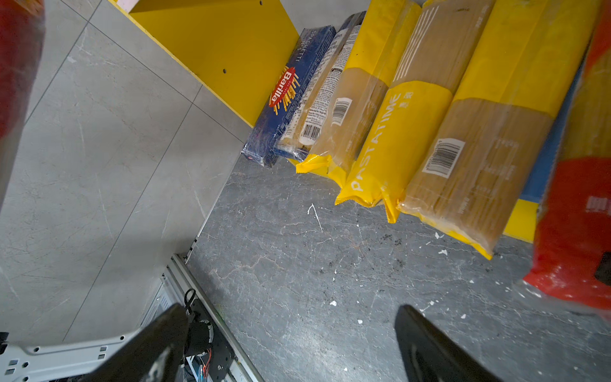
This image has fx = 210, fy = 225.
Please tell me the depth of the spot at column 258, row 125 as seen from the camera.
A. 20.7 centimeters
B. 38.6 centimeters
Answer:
B
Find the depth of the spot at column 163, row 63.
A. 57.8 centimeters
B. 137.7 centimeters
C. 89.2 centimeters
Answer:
A
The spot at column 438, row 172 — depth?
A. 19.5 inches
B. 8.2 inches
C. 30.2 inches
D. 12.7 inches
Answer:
B
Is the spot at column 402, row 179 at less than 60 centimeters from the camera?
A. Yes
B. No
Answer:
A
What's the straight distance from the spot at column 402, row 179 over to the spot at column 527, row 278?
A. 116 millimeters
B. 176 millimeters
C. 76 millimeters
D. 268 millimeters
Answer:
A
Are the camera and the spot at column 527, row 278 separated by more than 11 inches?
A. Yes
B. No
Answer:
B
